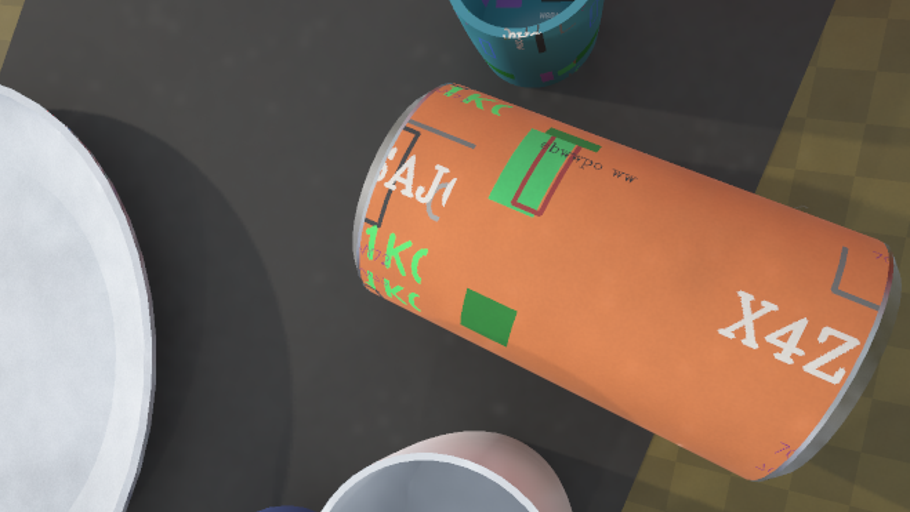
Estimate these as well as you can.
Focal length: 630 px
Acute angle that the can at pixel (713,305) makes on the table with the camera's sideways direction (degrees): 26°
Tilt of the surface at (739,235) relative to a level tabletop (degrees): 31°
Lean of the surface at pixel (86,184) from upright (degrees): 65°
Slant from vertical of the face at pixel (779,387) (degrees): 72°
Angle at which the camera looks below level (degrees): 75°
